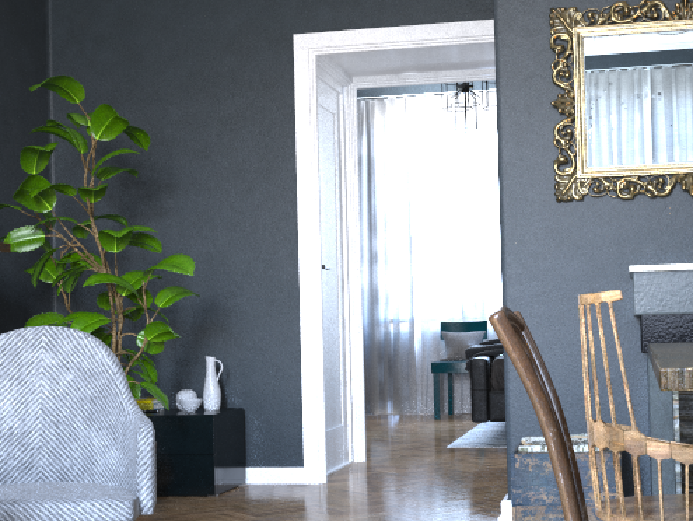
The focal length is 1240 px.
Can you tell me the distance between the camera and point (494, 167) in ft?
35.1

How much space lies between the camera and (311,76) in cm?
633

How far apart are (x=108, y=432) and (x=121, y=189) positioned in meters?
3.54

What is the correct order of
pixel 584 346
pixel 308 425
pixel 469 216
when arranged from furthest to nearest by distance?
1. pixel 469 216
2. pixel 308 425
3. pixel 584 346

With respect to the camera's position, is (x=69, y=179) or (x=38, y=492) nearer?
(x=38, y=492)

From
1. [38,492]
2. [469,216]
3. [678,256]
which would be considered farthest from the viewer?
[469,216]

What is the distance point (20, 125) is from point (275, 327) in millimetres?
1645

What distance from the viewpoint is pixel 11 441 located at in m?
3.21

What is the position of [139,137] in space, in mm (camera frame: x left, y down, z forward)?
(930, -550, 5616)

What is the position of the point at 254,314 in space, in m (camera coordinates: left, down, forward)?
(0.47, 0.28, 6.37)

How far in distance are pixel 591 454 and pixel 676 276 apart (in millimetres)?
1677

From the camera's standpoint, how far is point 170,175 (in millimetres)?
6507

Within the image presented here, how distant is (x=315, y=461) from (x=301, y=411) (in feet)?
0.87

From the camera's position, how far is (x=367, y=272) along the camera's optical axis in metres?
10.9

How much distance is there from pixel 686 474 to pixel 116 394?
1.43 meters

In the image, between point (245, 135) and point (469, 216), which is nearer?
point (245, 135)

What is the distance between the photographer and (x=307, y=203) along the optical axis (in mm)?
6291

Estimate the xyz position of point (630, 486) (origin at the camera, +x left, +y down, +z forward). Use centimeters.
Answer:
(-111, 88, 480)

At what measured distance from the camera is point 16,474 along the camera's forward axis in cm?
321

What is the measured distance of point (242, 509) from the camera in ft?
17.8

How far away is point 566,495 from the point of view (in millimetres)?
1981

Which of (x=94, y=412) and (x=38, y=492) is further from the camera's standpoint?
(x=94, y=412)

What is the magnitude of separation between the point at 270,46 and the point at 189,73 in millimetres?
455
